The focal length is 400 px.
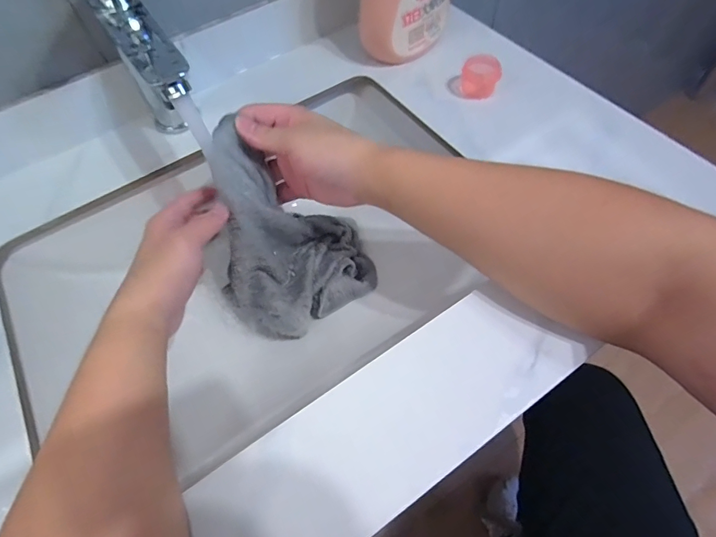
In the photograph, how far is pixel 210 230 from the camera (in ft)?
1.137

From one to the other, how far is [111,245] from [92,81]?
0.568ft

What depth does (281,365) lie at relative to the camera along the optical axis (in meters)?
0.429

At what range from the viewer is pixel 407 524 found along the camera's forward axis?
0.907 meters

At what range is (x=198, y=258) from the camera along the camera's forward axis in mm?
333

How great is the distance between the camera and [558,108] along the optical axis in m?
0.433

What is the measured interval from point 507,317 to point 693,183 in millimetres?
258

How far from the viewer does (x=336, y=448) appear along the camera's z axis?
0.284 meters

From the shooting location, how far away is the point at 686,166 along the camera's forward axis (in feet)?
1.293

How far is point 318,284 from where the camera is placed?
0.452m

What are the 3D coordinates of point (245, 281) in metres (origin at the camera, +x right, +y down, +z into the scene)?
(-0.121, 0.014, 0.427)

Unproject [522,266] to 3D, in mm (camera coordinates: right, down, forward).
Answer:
(119, -1, 288)

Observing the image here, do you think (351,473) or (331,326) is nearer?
(351,473)

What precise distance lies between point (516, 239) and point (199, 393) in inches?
13.24

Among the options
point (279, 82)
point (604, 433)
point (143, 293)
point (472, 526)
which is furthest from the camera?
point (472, 526)

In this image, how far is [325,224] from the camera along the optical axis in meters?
0.473

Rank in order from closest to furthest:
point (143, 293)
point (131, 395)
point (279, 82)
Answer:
point (131, 395) < point (143, 293) < point (279, 82)

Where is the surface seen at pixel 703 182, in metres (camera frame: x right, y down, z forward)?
(0.338, -0.084, 0.390)

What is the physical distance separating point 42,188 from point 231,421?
319 millimetres

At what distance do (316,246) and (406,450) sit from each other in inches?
9.85

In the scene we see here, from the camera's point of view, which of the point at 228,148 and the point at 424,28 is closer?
the point at 228,148

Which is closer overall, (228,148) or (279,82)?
(228,148)

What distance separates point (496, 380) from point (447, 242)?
0.115 meters
